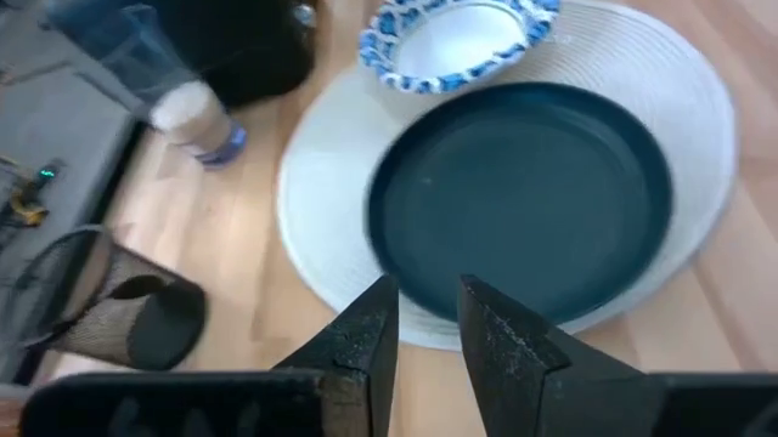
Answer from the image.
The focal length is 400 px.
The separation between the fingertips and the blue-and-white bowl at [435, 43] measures 36.7 cm.
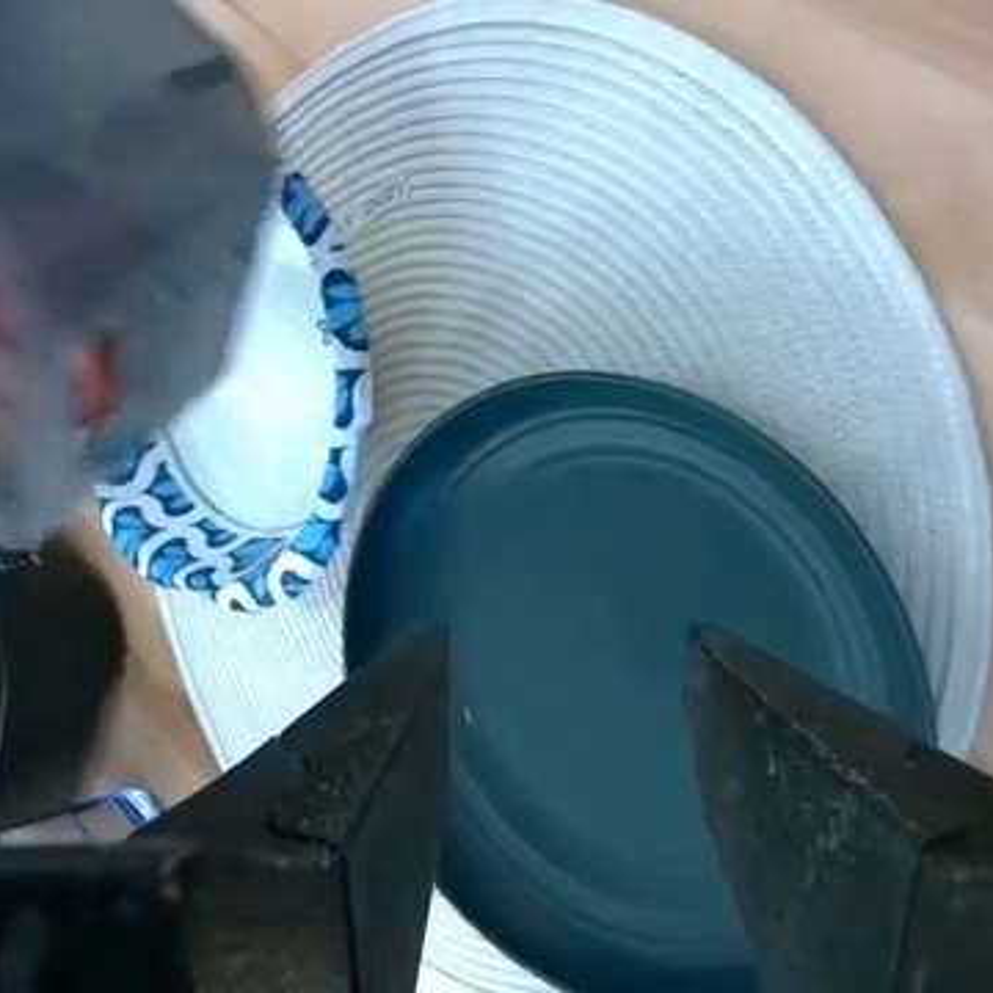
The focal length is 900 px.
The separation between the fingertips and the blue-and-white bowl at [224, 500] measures 31.2 cm.
